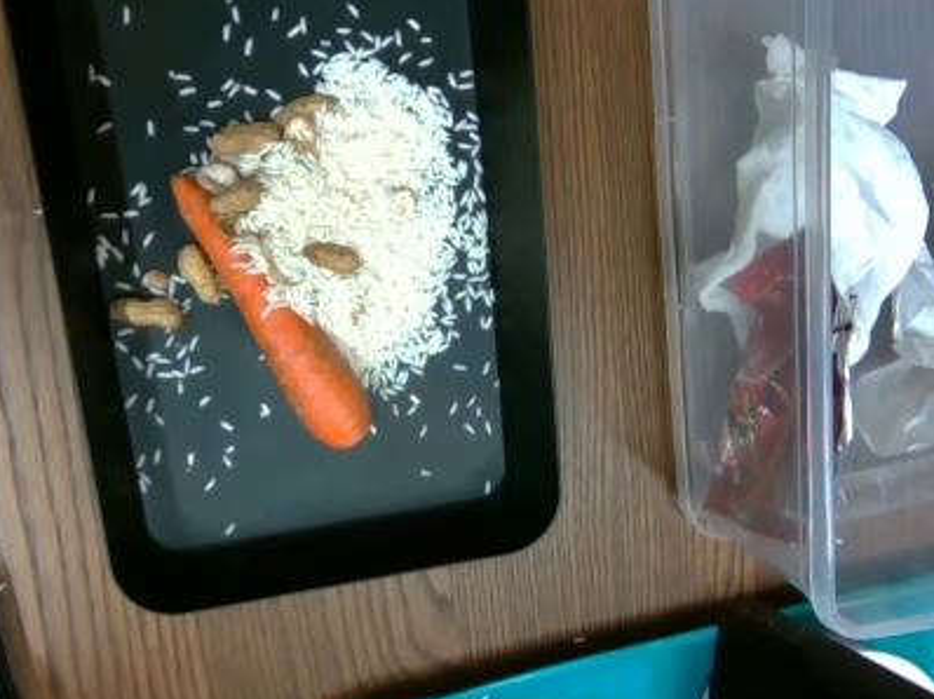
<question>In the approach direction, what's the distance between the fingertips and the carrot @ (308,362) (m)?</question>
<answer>0.207</answer>
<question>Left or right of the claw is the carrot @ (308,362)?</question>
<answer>left</answer>
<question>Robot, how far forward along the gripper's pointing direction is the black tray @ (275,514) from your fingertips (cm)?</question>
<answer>20.8</answer>
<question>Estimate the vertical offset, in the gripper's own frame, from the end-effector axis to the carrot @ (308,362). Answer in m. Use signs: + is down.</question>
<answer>0.064</answer>
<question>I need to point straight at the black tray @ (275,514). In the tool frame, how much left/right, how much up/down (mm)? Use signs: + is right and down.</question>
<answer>[-35, 142]</answer>
